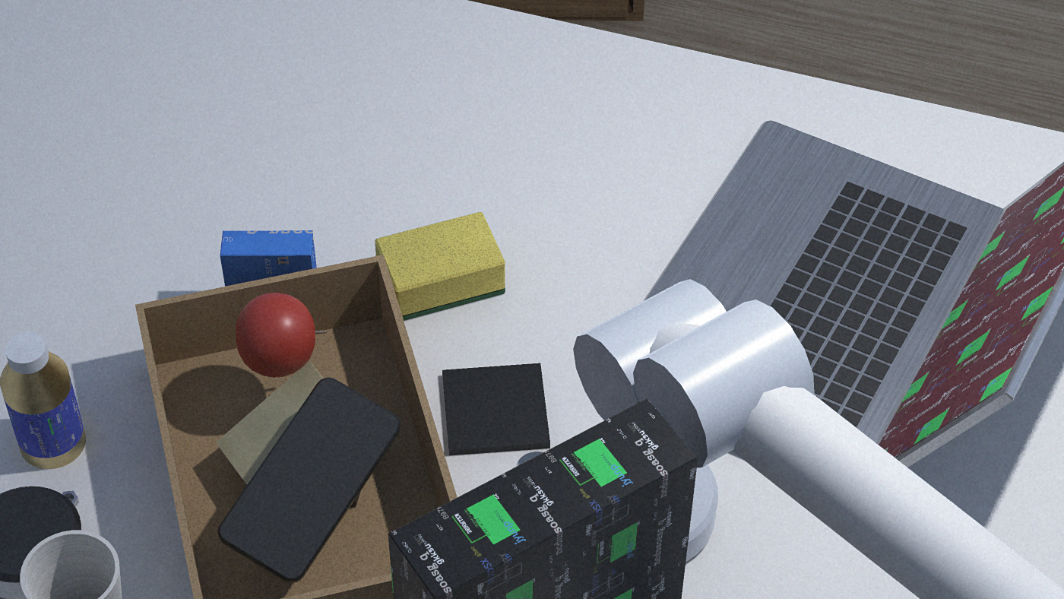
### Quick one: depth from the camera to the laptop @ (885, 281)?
1.7 m

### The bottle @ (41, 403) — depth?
1.6 m

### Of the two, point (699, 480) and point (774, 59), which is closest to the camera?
point (699, 480)

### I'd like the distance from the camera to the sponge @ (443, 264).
1.7 m

